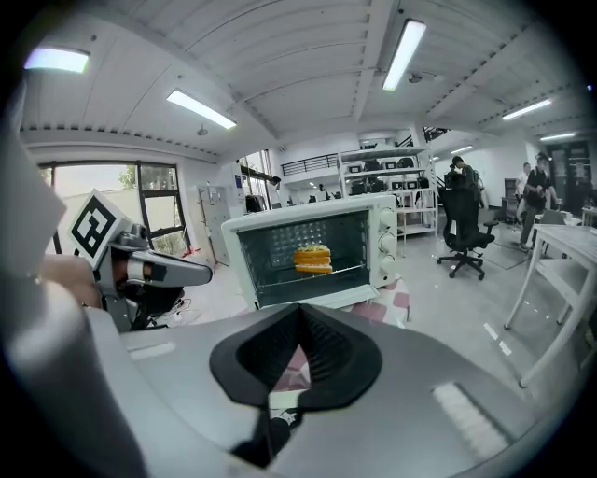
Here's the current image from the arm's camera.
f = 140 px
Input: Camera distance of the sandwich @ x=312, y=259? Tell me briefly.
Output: The sandwich @ x=312, y=259 sits about 0.37m away.
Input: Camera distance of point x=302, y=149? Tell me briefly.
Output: Point x=302, y=149 sits about 4.62m away.
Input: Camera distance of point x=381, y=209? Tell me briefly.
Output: Point x=381, y=209 sits about 0.31m away.
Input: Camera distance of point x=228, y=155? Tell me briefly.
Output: Point x=228, y=155 sits about 3.37m away.
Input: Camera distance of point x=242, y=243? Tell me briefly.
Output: Point x=242, y=243 sits about 0.31m away.
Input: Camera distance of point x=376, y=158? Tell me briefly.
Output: Point x=376, y=158 sits about 2.56m away.
